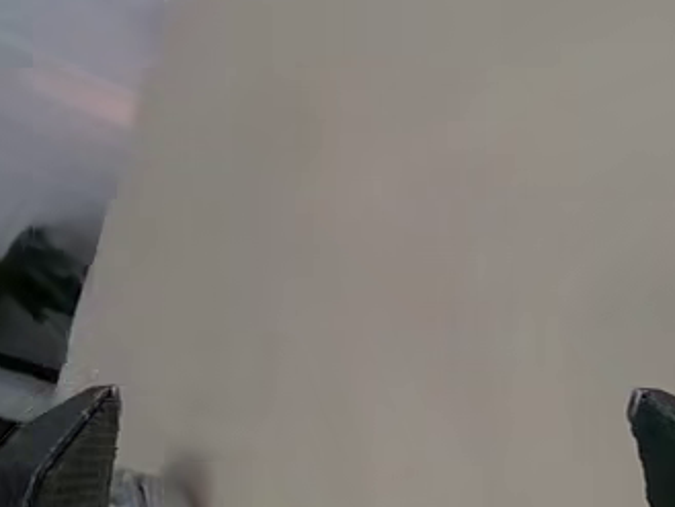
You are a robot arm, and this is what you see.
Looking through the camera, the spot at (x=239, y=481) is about 31.8 cm away.
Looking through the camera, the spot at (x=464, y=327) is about 23.3 cm away.
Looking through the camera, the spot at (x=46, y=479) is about 7.5 cm away.
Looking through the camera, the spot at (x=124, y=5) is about 88.8 cm away.
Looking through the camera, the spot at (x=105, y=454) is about 9.5 cm away.
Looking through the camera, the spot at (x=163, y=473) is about 38.3 cm away.
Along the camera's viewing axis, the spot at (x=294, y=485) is 28.2 cm out.
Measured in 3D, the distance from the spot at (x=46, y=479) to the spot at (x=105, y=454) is 2.1 cm.
